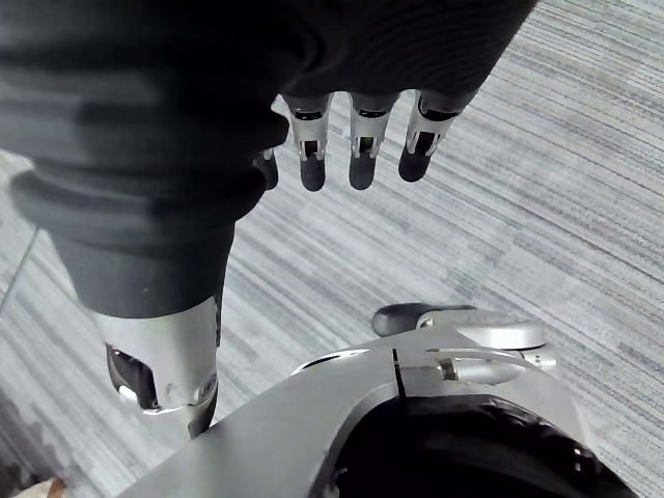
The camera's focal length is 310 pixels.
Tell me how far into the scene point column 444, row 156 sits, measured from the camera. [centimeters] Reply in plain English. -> The distance between the lens and point column 444, row 156 is 57.7 centimeters.
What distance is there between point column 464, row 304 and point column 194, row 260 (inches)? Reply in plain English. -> Going straight from point column 464, row 304 to point column 194, row 260 covers 22.2 inches.
